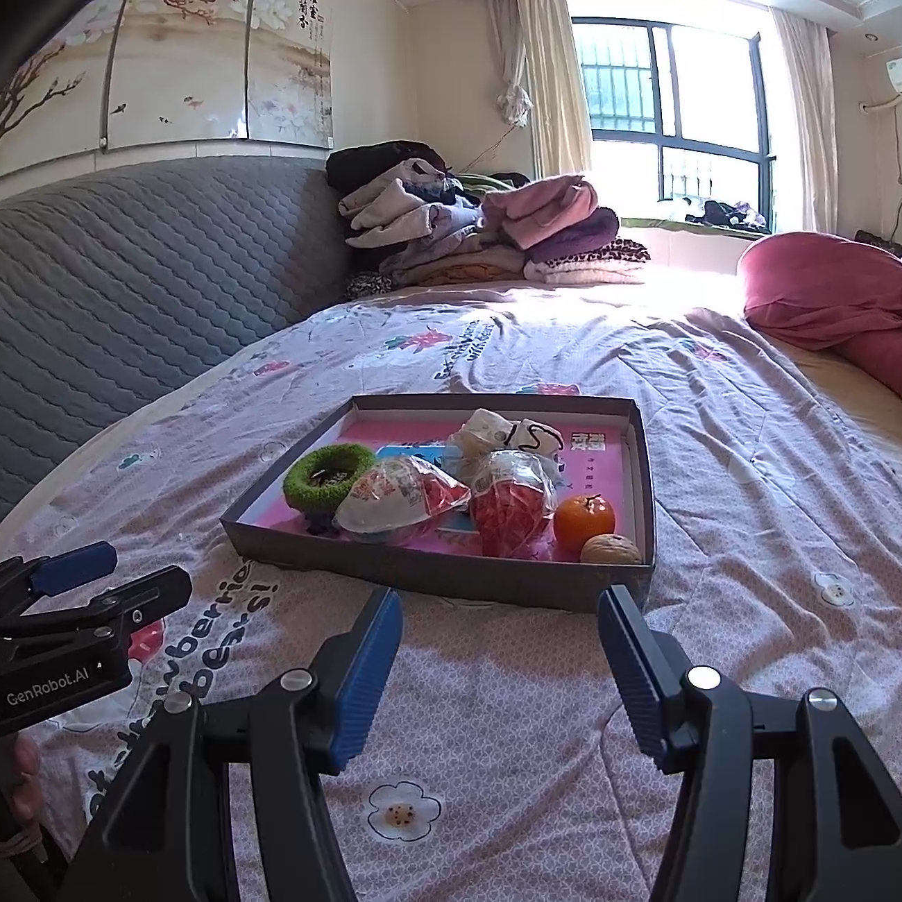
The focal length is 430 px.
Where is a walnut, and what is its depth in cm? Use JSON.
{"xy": [610, 550], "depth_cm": 21.7}
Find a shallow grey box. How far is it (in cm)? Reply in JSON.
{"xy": [438, 566], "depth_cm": 23.1}
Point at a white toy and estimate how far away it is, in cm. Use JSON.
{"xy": [515, 434], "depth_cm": 31.3}
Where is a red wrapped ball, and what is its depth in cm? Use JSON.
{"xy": [511, 511], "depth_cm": 23.7}
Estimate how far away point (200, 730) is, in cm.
5.6
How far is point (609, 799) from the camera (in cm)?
13.5
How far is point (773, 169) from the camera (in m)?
2.12
